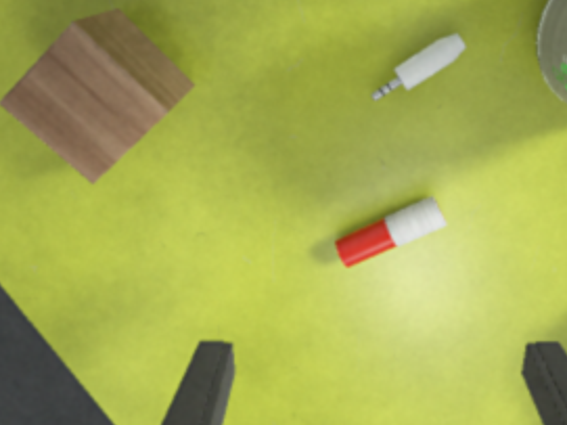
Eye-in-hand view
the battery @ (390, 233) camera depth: 24 cm.
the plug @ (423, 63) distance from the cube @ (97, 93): 12 cm.
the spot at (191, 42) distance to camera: 22 cm.
